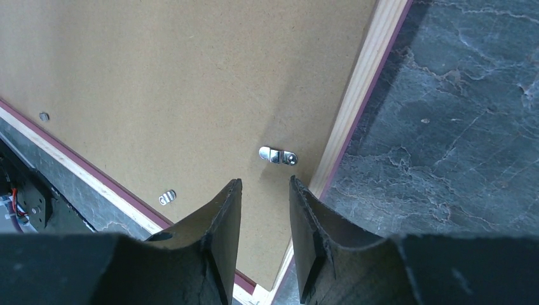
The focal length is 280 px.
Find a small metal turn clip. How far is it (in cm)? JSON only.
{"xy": [276, 155], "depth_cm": 15.4}
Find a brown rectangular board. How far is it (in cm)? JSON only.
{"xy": [173, 85], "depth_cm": 18.1}
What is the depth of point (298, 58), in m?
0.13
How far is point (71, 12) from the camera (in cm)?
21.5
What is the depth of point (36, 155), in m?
0.36
